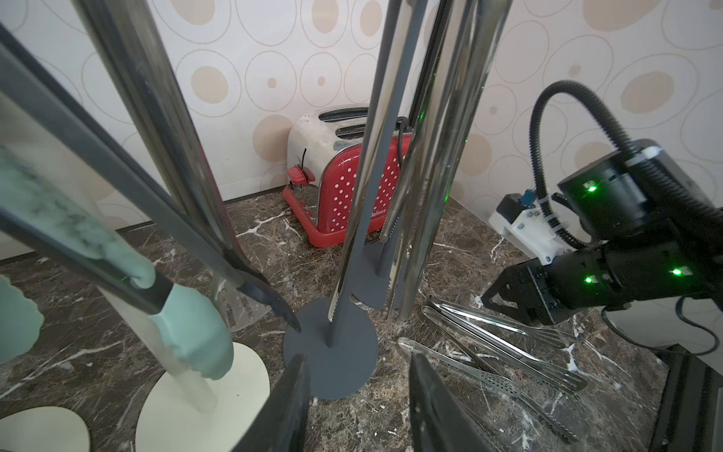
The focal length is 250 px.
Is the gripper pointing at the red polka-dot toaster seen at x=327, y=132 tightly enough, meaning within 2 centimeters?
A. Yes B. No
B
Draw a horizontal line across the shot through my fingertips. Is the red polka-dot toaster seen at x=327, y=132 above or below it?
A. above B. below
A
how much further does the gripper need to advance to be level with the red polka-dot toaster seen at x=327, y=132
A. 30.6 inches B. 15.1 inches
B
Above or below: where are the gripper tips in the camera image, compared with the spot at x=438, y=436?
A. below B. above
B
